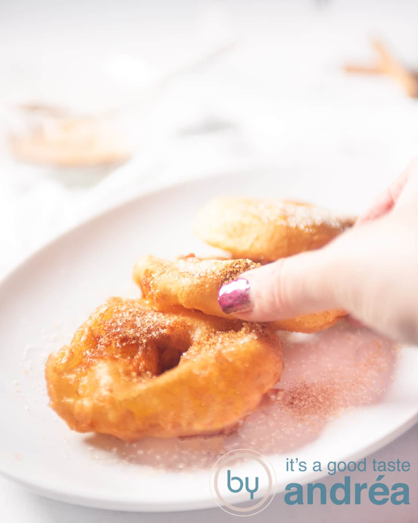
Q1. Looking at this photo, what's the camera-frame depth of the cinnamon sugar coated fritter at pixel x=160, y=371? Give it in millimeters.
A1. 295 millimeters, roughly.

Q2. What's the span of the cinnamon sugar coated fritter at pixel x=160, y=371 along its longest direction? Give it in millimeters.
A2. About 82 millimeters, I think.

